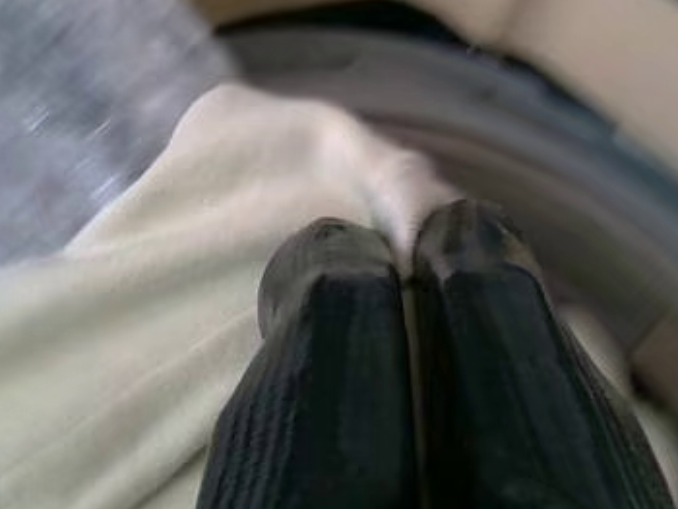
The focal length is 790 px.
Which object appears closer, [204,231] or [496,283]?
[496,283]

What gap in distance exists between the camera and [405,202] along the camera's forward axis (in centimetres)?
9.7

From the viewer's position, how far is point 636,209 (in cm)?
38.7

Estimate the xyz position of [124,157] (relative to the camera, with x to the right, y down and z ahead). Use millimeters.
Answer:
(-40, -18, 147)

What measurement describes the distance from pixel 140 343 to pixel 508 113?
0.311 m

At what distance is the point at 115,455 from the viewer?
9.3 centimetres

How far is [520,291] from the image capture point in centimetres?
7.4

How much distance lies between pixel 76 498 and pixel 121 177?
0.228 ft

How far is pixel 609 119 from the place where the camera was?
0.386 metres

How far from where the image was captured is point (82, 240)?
0.114 m

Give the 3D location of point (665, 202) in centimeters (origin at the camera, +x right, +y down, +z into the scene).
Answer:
(16.2, -2.6, 38.6)

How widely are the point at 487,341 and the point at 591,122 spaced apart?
0.350m

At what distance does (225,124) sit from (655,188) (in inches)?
12.24

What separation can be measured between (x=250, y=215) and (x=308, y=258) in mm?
30

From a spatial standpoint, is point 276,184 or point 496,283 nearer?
point 496,283

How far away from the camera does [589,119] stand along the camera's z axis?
1.281 ft

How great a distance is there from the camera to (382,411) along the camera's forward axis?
0.210ft

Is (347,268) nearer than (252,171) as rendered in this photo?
Yes

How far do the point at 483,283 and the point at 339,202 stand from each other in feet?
0.113

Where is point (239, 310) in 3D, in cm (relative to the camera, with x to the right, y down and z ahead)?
(-1.3, 0.7, 10.5)

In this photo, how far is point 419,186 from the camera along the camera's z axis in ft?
0.331
